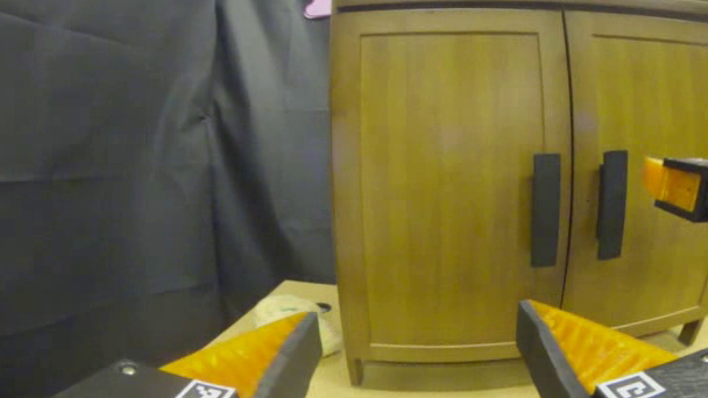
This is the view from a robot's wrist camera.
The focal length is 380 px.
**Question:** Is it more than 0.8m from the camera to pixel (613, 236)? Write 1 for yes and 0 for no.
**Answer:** 0

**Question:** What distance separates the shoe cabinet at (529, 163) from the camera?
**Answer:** 0.462m

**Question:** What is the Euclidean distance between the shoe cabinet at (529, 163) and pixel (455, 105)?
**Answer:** 0.136m

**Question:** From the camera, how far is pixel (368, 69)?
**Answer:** 0.480m

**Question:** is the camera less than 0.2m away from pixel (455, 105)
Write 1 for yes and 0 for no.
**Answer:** 0

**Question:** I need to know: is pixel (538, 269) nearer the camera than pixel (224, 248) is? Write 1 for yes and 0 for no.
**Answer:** 1

